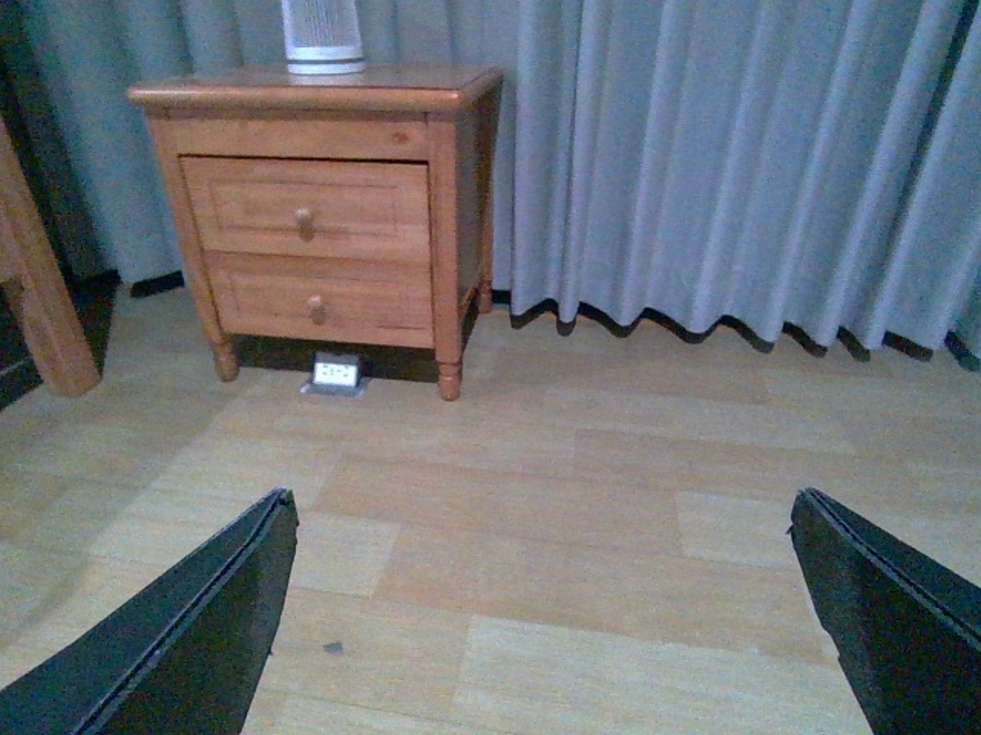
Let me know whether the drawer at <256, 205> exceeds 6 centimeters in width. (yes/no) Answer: Yes.
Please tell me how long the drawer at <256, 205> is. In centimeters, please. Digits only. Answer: 36.8
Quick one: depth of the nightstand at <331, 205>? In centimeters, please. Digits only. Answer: 89.7
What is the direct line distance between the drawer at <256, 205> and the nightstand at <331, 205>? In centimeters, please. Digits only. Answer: 11.8
